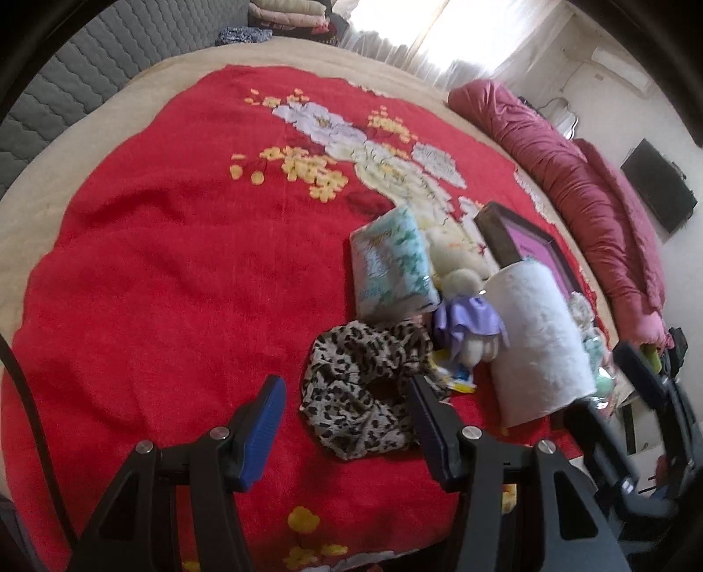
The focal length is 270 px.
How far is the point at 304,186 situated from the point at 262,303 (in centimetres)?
12.8

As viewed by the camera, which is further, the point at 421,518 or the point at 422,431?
the point at 421,518

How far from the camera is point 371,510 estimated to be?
0.413 ft

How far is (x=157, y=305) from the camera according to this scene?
0.430 ft

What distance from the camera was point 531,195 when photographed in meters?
0.586

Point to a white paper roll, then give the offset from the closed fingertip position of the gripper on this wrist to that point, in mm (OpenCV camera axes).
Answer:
(541,339), offset (142, -11, 29)

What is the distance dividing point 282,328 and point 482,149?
28.91 inches

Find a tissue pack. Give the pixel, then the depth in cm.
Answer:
[391, 264], 16.6 cm

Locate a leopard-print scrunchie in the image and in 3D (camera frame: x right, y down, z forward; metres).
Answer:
[365,387], at (0.010, 0.048, 0.155)

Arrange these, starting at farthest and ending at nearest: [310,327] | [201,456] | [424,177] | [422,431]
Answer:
[424,177] → [310,327] → [422,431] → [201,456]

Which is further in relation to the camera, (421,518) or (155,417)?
(421,518)

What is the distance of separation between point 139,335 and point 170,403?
0.143ft

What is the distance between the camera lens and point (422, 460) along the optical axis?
0.149 m

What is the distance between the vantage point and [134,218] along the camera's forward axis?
0.492 ft

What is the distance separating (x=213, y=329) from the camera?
141mm

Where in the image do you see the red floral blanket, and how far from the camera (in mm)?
[176, 264], 147 mm

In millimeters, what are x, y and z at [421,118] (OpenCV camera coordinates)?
(171, -437, 498)

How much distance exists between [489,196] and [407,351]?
429mm

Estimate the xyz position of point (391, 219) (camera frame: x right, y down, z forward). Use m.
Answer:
(0.030, -0.061, 0.179)

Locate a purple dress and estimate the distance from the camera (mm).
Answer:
[466,321], 158 mm

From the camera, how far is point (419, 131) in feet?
1.481

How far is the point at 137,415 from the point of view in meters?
0.099
